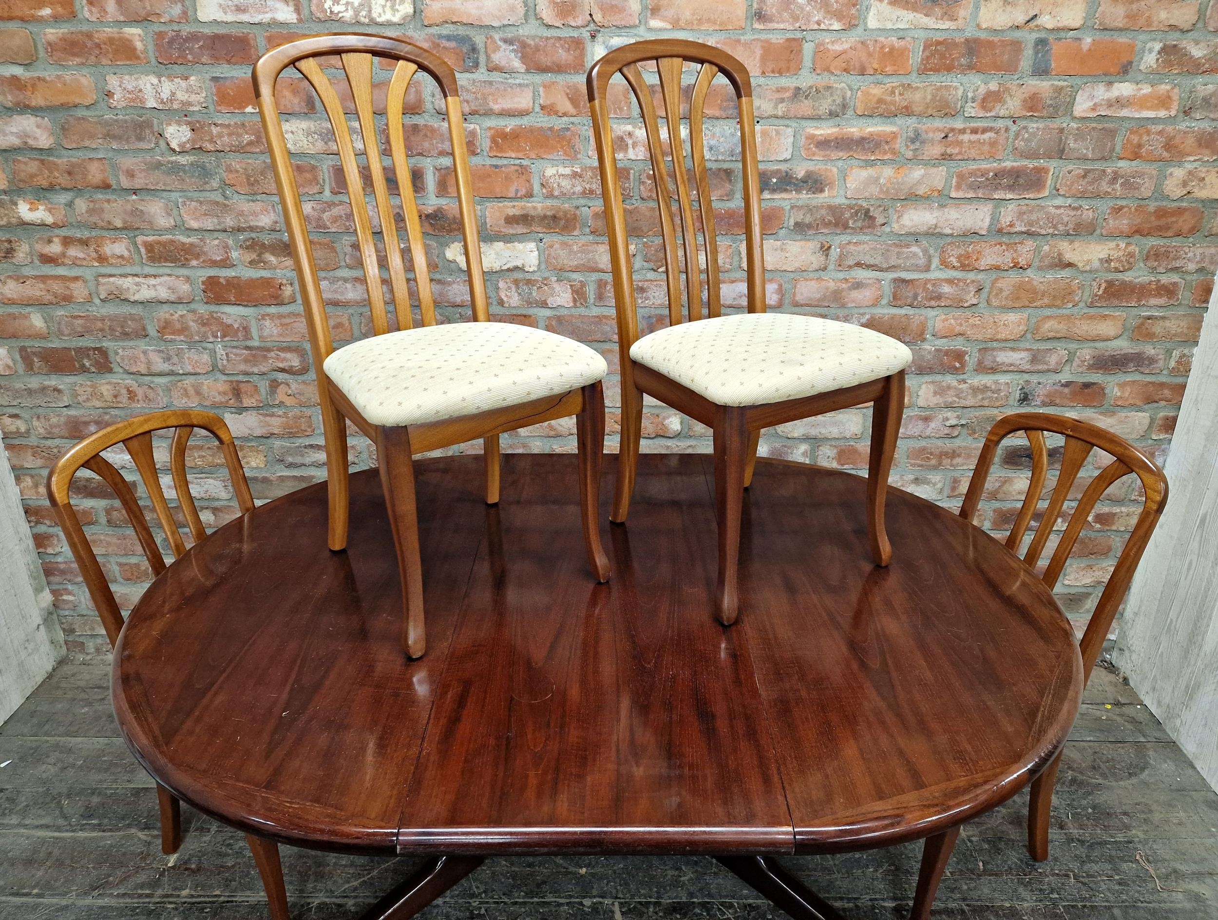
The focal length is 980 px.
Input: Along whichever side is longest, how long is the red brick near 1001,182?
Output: 0.22 m.
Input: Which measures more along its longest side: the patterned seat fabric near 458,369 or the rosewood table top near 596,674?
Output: The rosewood table top.
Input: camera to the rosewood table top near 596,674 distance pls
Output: 1.53 m.
